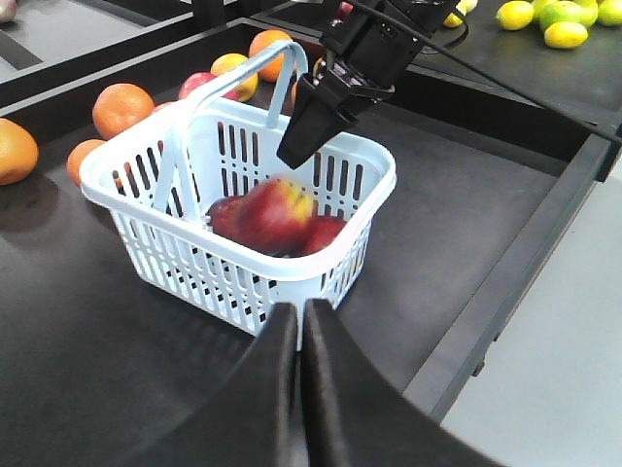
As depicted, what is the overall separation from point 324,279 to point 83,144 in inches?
16.25

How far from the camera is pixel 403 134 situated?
0.767 metres

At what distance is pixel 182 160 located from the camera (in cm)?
35.3

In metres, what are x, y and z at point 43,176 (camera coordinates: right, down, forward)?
(-0.367, -0.056, 0.708)

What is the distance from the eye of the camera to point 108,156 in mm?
479

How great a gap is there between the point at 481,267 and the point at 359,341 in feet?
0.582

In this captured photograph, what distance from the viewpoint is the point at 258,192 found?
476mm

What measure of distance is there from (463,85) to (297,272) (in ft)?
1.734

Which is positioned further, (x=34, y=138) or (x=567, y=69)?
(x=567, y=69)

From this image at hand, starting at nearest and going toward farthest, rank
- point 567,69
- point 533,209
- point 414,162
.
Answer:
point 533,209, point 414,162, point 567,69

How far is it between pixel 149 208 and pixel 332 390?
0.352 m

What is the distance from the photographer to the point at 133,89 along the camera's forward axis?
0.732 meters

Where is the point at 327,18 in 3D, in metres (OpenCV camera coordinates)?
(0.084, -0.476, 1.160)

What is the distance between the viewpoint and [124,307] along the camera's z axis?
51.8 cm

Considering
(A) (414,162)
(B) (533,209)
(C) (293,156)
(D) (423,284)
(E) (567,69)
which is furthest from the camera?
(E) (567,69)

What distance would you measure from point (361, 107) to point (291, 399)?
31.0 cm

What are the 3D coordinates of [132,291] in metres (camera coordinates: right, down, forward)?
(-0.179, 0.087, 0.536)

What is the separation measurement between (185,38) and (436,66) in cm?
53.8

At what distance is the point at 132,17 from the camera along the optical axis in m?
1.205

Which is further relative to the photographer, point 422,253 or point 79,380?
point 422,253

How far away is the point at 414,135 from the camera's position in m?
0.764

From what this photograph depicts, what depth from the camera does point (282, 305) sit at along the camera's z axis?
10.8 centimetres

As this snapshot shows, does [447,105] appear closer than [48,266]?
No
